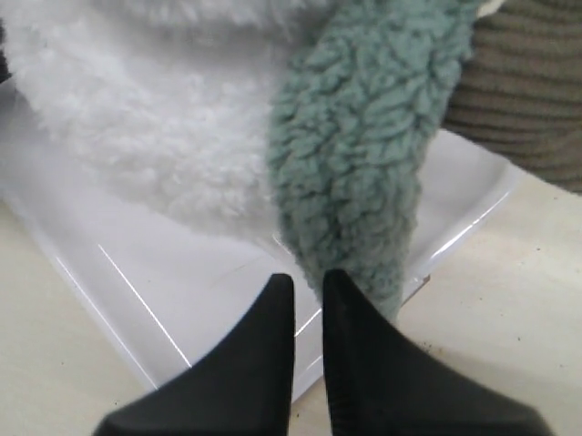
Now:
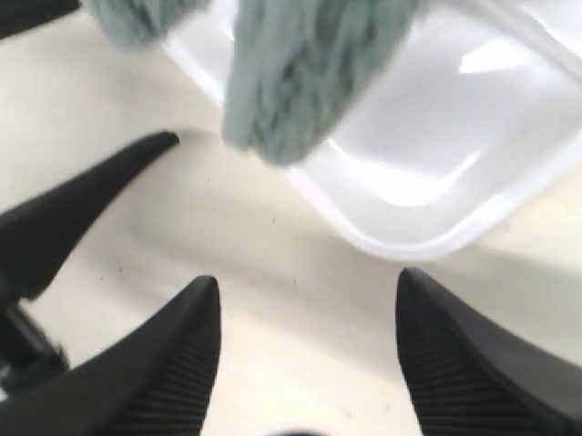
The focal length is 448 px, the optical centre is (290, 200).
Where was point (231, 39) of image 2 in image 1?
[104, 234]
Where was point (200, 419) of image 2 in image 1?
on the gripper
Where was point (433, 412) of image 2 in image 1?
on the gripper
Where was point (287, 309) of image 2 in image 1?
out of view
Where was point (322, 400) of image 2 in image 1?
out of view
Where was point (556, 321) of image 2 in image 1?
out of view
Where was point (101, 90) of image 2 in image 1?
out of view
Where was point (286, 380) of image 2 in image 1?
out of view
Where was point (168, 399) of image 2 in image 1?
on the gripper
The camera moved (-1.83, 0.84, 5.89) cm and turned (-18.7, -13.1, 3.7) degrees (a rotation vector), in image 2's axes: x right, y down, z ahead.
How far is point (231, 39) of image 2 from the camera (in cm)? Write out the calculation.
In image 1: (104, 234)
Lens distortion: small
Corrected for the turn = (104, 234) rotated by (18.7, 13.1, -3.7) degrees = (211, 96)
Shift in y = 96 - 39 = 57 px
Pixels from centre = 96 - 200 = -104 px
Depth = (focal length · move down - pixels from centre · move ahead) / shift = (448 · 0.84 - (-104) · 5.89) / 57 = (376.32 - (-612.56)) / 57 = 988.88 / 57 = 17.3 cm
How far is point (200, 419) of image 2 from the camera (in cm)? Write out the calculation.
In image 1: it moves with the camera, so can't triangulate
Depth ≈ 10.1 cm
